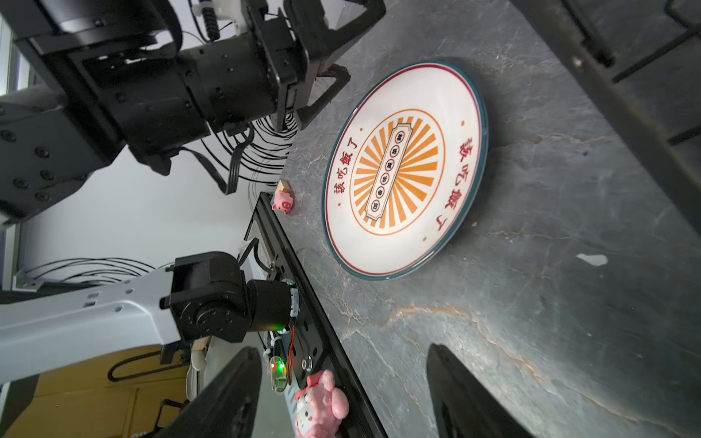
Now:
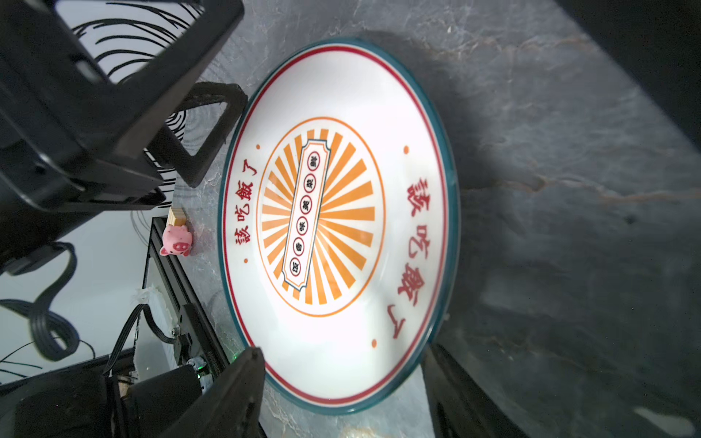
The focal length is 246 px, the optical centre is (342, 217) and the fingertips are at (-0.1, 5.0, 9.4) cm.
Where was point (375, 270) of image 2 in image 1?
[432, 199]
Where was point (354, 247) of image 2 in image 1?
[419, 188]
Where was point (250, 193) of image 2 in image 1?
[349, 160]
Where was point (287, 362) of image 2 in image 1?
[362, 261]
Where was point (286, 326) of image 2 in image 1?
[364, 243]
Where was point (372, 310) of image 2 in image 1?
[426, 221]
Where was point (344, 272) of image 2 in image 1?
[410, 204]
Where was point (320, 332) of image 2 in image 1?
[388, 241]
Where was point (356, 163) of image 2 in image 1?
[429, 136]
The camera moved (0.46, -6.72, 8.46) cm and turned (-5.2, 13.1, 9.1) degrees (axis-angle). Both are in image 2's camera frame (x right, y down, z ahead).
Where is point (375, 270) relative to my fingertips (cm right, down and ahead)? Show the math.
Match in image 1: (432, 199)
Lens distortion: small
Corrected for the turn = (432, 199) rotated by (5.2, -13.1, -9.1) degrees = (368, 169)
Disparity in y = 169 − 270 = -101 px
Pixels from centre = 169 − 217 = -48 px
Depth = (focal length × move down − pixels from centre × move ahead) / disparity = (246 × (-6.72) − (-48) × 8.46) / (-101) = (-1653.12 − (-406.08)) / (-101) = -1247.04 / (-101) = 12.3 cm
Right of the camera ≈ 1.6 cm
Down from the camera ≈ 2.5 cm
From the fingertips = (right, down, depth) − fingertips = (1.6, 2.5, 12.3) − (-0.1, 5.0, 9.4) = (1.7, -2.5, 2.9) cm
Between the fingers? no
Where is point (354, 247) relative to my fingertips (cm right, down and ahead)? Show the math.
Match in image 1: (419, 188)
Lens distortion: small
Corrected for the turn = (419, 188) rotated by (5.2, -13.1, -9.1) degrees = (354, 160)
Disparity in y = 160 − 247 = -87 px
Pixels from centre = 160 − 217 = -57 px
Depth = (focal length × move down − pixels from centre × move ahead) / disparity = (246 × (-6.72) − (-57) × 8.46) / (-87) = (-1653.12 − (-482.22)) / (-87) = -1170.9 / (-87) = 13.5 cm
Right of the camera = (x − centre x) × depth / focal length = (354 − 342) × 13.5 / 246 = 0.7 cm
Down from the camera = (y − centre y) × depth / focal length = (247 − 217) × 13.5 / 246 = 1.6 cm
From the fingertips = (right, down, depth) − fingertips = (0.7, 1.6, 13.5) − (-0.1, 5.0, 9.4) = (0.8, -3.4, 4.1) cm
Between the fingers? no
